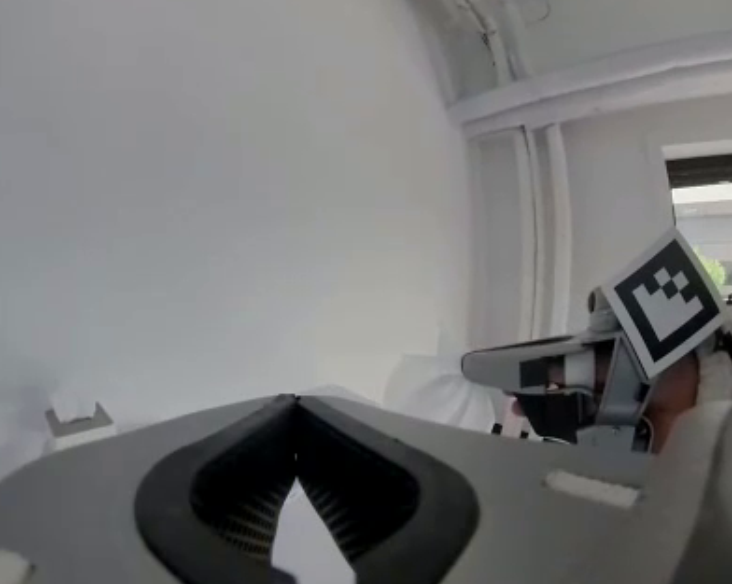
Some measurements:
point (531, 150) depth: 147 centimeters.
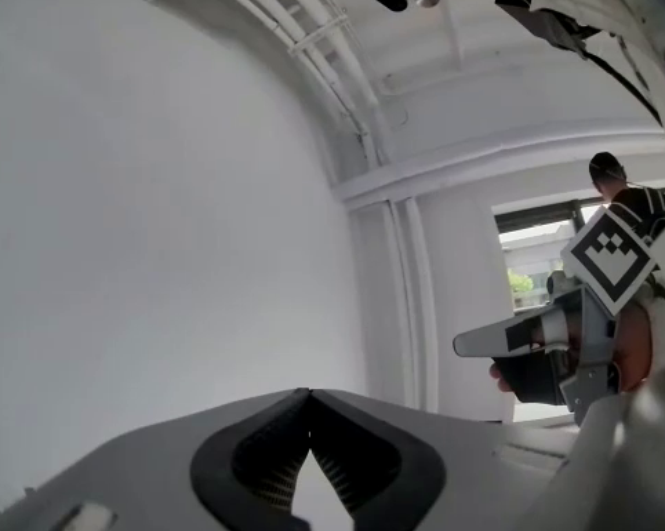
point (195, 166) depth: 58 centimeters.
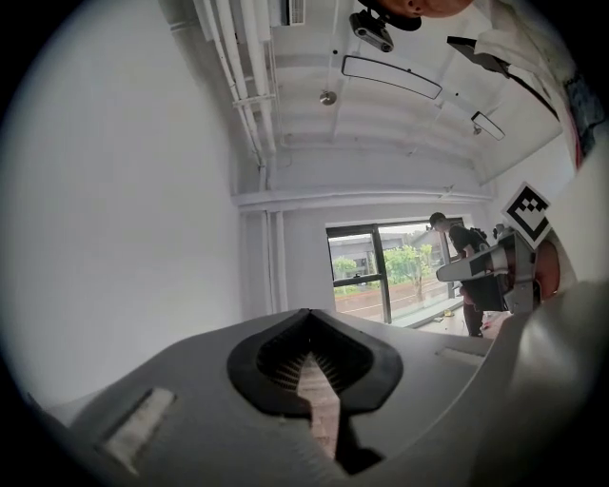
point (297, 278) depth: 177 centimeters.
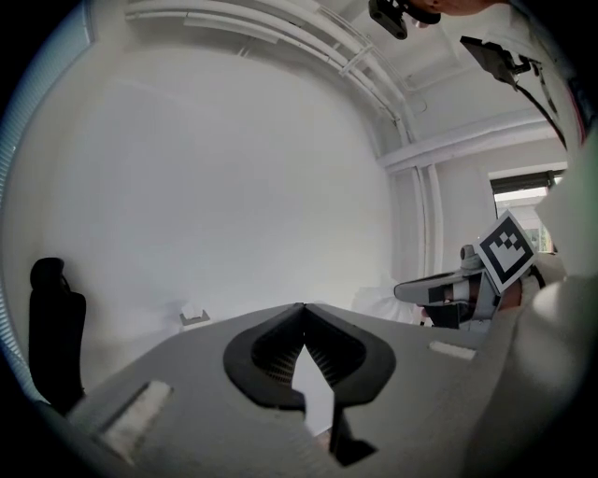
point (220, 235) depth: 58 centimeters.
